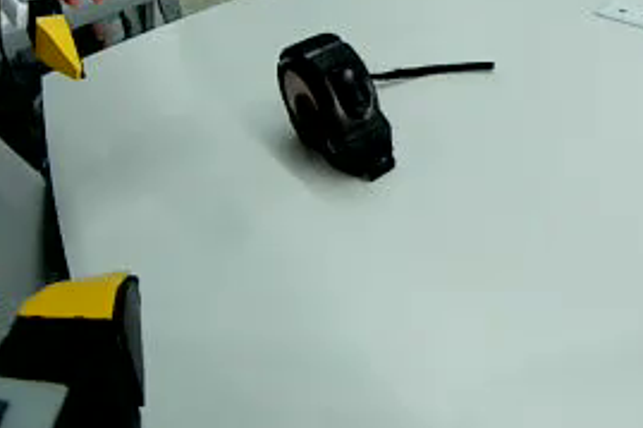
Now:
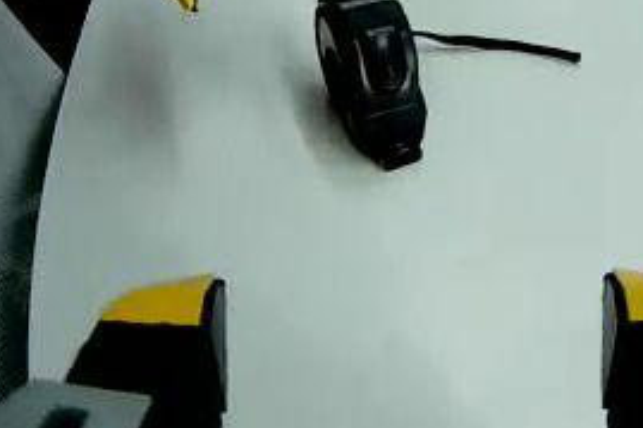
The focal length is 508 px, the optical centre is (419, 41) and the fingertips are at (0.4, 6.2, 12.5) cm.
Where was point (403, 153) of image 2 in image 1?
[383, 162]
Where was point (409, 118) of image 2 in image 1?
[379, 134]
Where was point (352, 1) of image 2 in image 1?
[313, 50]
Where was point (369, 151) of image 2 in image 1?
[350, 169]
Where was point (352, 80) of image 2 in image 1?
[328, 112]
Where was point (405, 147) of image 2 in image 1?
[384, 157]
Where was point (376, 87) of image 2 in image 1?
[350, 113]
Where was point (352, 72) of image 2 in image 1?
[328, 106]
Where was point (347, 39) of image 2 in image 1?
[319, 81]
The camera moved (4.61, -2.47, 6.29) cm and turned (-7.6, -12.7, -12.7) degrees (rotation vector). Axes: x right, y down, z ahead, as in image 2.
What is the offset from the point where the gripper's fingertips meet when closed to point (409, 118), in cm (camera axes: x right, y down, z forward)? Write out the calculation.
Same point in image 1: (379, 134)
Lens distortion: small
Corrected for the turn = (379, 134) rotated by (7.6, 12.7, 12.7) degrees = (479, 68)
Parallax in x = 479 - 409 = 70 px
Pixels from centre = 479 - 419 = 60 px
Depth = (focal length * move right - pixels from centre * move ahead) / parallax = (508 * 4.61 - 60 * 6.29) / 70 = (2341.88 - 377.4) / 70 = 1964.48 / 70 = 28.1 cm
Right of the camera = (x - centre x) * depth / focal length = (409 - 419) * 28.1 / 508 = -0.6 cm
Down from the camera = (y - centre y) * depth / focal length = (118 - 41) * 28.1 / 508 = 4.3 cm
From the fingertips = (right, down, depth) - fingertips = (-0.6, 4.3, 28.1) - (0.4, 6.2, 12.5) = (-1.0, -1.9, 15.6) cm
Would the fingertips close on that exact spot? no
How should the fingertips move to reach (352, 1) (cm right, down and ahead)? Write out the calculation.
Same point in image 1: (313, 50)
Lens distortion: small
Corrected for the turn = (313, 50) rotated by (7.6, 12.7, 12.7) degrees = (434, -28)
Parallax in x = 434 - 352 = 82 px
Pixels from centre = 434 - 419 = 15 px
Depth = (focal length * move right - pixels from centre * move ahead) / parallax = (508 * 4.61 - 15 * 6.29) / 82 = (2341.88 - 94.35) / 82 = 2247.53 / 82 = 27.4 cm
Right of the camera = (x - centre x) * depth / focal length = (352 - 419) * 27.4 / 508 = -3.6 cm
Down from the camera = (y - centre y) * depth / focal length = (1 - 41) * 27.4 / 508 = -2.2 cm
From the fingertips = (right, down, depth) - fingertips = (-3.6, -2.2, 27.4) - (0.4, 6.2, 12.5) = (-4.0, -8.4, 14.9) cm
Would the fingertips close on that exact spot? no
